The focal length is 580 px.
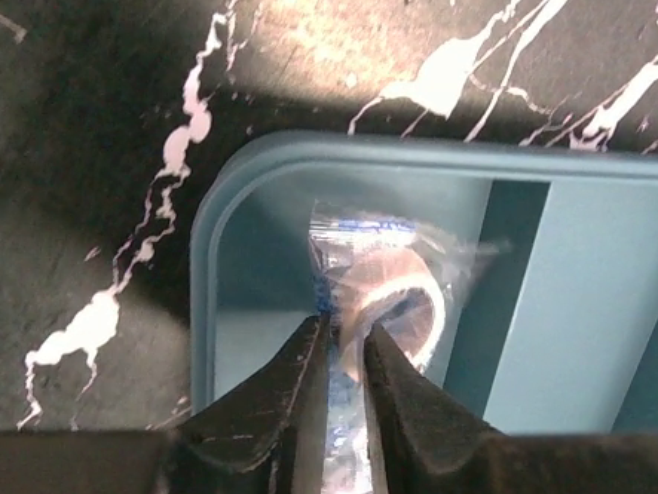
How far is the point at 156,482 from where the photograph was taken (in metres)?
0.035

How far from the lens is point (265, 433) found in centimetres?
7.9

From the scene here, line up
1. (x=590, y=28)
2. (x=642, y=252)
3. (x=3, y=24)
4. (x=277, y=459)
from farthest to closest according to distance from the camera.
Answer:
(x=642, y=252), (x=590, y=28), (x=3, y=24), (x=277, y=459)

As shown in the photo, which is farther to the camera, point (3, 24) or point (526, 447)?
point (3, 24)

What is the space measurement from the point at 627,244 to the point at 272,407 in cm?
13.0

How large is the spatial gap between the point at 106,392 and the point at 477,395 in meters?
0.102

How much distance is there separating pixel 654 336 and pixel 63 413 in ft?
0.605

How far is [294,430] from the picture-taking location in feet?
0.264

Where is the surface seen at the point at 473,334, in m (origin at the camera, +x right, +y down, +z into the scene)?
(0.041, 0.025, 0.164)

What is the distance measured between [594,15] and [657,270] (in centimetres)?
8.4

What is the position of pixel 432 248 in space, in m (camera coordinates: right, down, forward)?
(0.028, 0.000, 0.155)

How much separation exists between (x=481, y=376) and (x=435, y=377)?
2.0cm

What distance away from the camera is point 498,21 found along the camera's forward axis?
5.35 inches

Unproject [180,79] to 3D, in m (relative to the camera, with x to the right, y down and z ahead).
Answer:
(-0.032, -0.036, 0.127)

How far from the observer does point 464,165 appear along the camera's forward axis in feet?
0.388

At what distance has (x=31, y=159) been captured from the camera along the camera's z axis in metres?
0.128

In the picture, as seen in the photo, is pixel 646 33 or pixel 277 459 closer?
pixel 277 459

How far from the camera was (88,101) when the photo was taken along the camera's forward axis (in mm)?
125

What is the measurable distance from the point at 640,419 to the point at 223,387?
144 millimetres

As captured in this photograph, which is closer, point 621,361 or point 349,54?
point 349,54

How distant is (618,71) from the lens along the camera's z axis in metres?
0.148

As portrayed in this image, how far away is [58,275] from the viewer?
14.1 cm

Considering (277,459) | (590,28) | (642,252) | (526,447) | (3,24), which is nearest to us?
(526,447)
